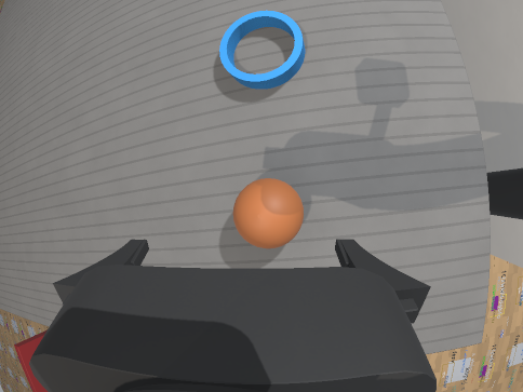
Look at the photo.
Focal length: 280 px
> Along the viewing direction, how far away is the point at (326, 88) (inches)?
Close to 11.2 inches.
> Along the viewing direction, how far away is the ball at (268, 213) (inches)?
Close to 9.2 inches.
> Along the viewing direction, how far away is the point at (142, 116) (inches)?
Close to 13.5 inches.
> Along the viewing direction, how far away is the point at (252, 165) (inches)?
Close to 12.1 inches.
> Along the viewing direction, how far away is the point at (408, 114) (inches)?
Close to 10.4 inches.
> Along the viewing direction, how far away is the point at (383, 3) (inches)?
Close to 10.4 inches.
